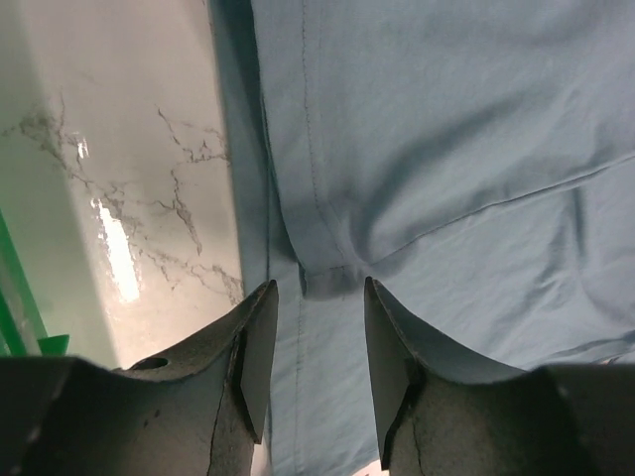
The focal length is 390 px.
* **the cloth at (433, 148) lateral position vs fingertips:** right 5.5 centimeters
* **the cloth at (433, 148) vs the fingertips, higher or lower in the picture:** higher
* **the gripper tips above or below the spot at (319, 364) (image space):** above
